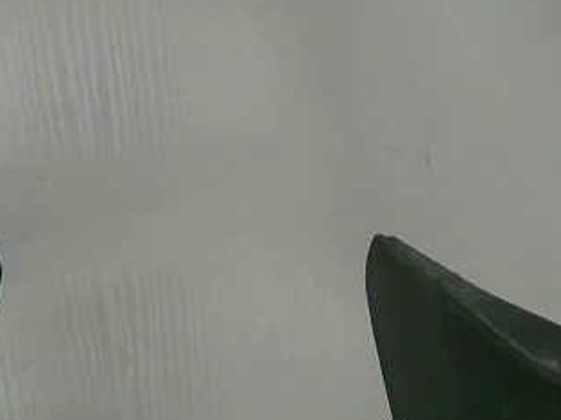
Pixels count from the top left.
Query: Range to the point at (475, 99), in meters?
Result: 0.425 meters
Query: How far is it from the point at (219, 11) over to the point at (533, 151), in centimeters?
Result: 22.7 centimeters
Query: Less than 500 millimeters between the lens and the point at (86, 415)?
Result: Yep
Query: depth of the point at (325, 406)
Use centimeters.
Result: 37.1 centimeters
